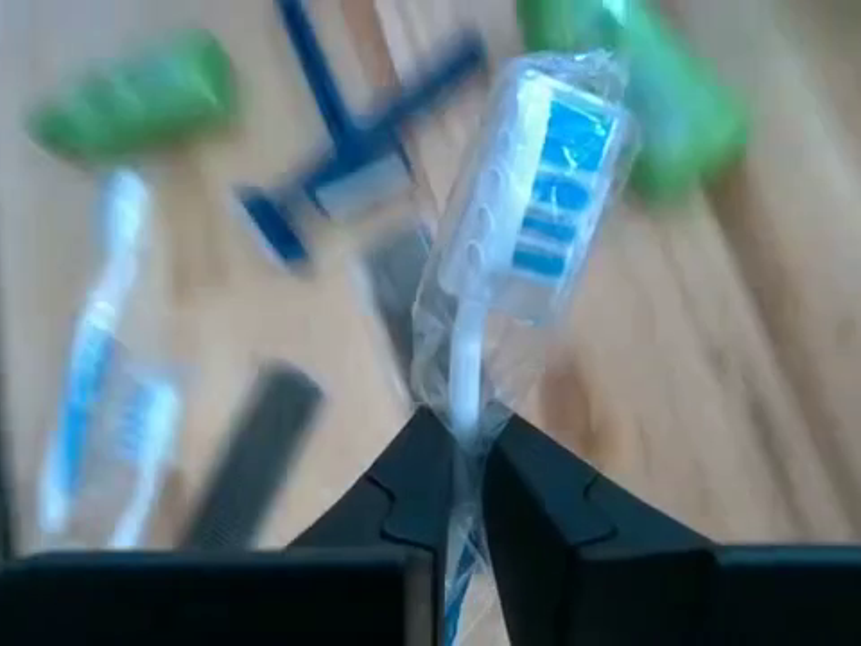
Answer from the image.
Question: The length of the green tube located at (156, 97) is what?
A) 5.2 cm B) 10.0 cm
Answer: B

